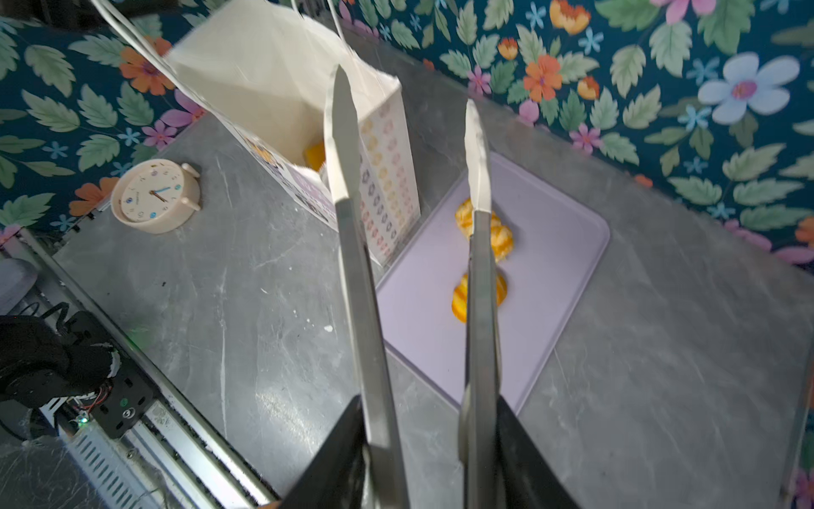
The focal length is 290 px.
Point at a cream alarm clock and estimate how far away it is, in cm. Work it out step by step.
Location: (157, 193)
Endpoints: (154, 159), (156, 233)
Size in the image = √((156 − 154)² + (233 − 159)²) = 74 px
True size ≈ 13.2 cm
Distance from the camera = focal length × true size / size in the image = 290 × 13.2 / 74 = 51.7 cm
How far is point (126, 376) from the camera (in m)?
0.42
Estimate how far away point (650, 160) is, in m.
0.51
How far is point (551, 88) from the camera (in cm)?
52.8
